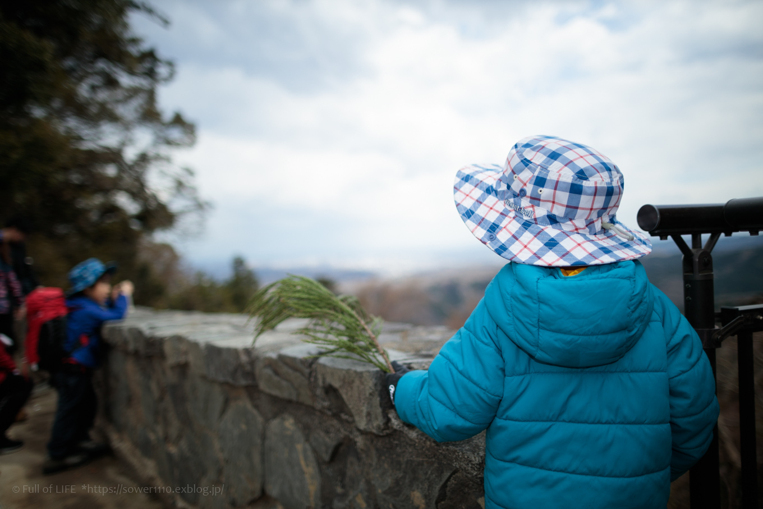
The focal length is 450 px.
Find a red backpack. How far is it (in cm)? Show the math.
Position in the image: (46, 328)
Endpoints: (46, 288), (46, 370)
Size in pixels = 370 - 288 = 82 px
Actual size ~ 34.2 cm
Distance = focal length * actual size / size in pixels = 450 * 34.2 / 82 = 187.7 cm
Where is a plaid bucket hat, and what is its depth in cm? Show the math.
Position in the image: (549, 206)
Endpoints: (455, 184), (647, 237)
Size in pixels = sqrt((647 - 455)**2 + (237 - 184)**2) = 199 px
Actual size ~ 28.0 cm
Distance = focal length * actual size / size in pixels = 450 * 28.0 / 199 = 63.3 cm
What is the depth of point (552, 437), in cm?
63.4
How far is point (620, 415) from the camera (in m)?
0.631
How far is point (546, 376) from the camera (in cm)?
64.2
